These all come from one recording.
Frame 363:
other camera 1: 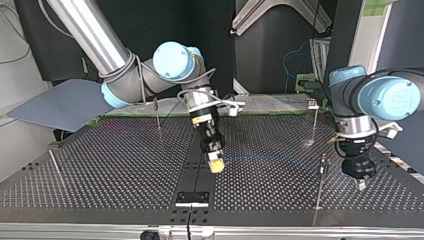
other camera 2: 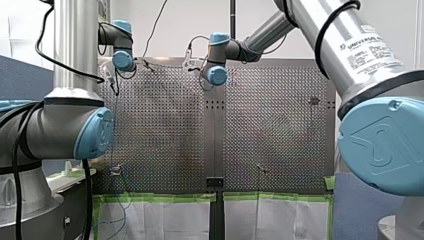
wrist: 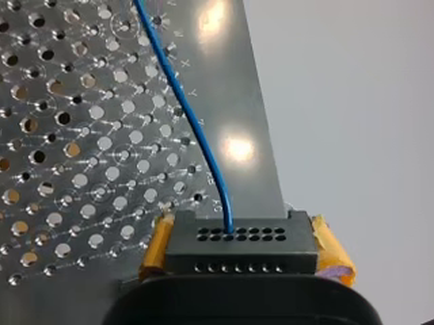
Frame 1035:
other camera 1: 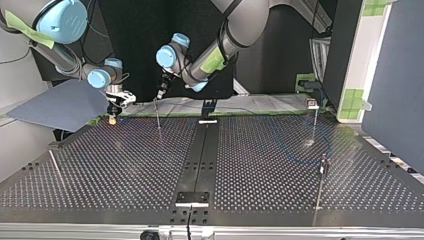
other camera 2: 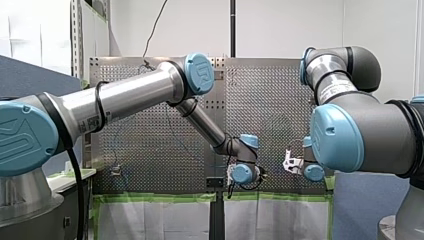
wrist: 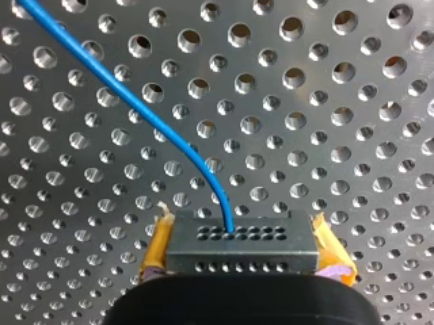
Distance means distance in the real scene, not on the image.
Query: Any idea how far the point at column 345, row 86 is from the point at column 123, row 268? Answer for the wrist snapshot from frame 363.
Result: My estimate is 22 cm.
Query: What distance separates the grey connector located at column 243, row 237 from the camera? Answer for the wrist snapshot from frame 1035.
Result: Its depth is about 13 cm.
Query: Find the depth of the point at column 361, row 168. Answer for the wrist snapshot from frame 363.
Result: The point at column 361, row 168 sits about 34 cm away.
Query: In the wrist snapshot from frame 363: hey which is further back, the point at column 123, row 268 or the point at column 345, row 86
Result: The point at column 345, row 86 is deeper.
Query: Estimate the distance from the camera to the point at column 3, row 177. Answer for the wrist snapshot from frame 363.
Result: About 25 cm.
